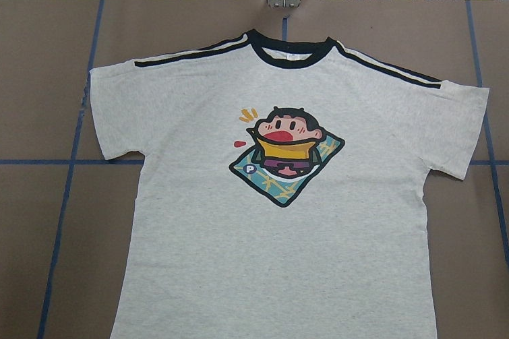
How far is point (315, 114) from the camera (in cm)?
93.7
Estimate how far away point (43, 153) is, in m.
0.90
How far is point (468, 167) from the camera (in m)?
0.90
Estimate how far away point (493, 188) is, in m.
0.89
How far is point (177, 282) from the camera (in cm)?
81.6
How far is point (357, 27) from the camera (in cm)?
102.0
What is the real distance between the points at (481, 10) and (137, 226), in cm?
85.6
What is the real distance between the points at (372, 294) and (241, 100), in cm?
45.7
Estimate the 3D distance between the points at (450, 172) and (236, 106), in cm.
43.3
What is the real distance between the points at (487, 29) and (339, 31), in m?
0.32
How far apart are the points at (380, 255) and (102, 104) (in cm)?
61.3
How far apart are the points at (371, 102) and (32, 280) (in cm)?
70.7
